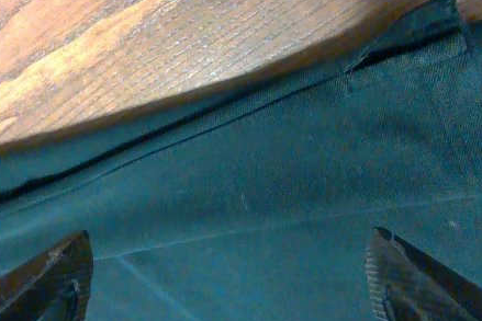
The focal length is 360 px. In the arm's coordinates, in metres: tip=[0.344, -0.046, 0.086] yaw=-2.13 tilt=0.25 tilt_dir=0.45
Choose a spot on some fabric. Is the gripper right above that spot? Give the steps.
Fabric: at (227, 194)
Going straight down, the gripper lands at: (266, 142)
Error right in the picture ≈ -0.021 m
Error up in the picture ≈ -0.033 m
Picture right, in the arm's axes = (cos(yaw), sin(yaw)) = (cos(-2.13), sin(-2.13)) = (-0.531, -0.848)
Picture up, in the arm's axes = (-sin(yaw), cos(yaw)) = (0.848, -0.531)
Move = error right * picture right + error up * picture up = -0.021 * (-0.531, -0.848) + (-0.033) * (0.848, -0.531) = (-0.017, 0.035) m
New position = tip + move = (0.344, -0.046) + (-0.017, 0.035) = (0.327, -0.011) m
Distance to move = sqrt((-0.017)^2 + 0.035^2) = 0.039 m
Lined up (within 0.02 m)? 0.039 >= 0.02, so no
